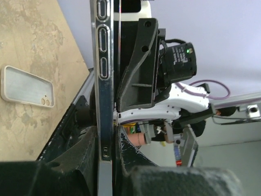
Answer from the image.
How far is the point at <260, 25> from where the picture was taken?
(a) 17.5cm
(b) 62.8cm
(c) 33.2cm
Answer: (b) 62.8cm
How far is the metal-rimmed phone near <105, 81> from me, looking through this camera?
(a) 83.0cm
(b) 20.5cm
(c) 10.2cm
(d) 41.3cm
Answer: (c) 10.2cm
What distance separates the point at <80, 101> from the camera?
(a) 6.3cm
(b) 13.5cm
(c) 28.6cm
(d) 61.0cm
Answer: (d) 61.0cm
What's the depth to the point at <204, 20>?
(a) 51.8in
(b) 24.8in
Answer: (b) 24.8in
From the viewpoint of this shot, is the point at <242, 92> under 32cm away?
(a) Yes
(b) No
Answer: (b) No
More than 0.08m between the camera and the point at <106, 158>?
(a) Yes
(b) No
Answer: (a) Yes
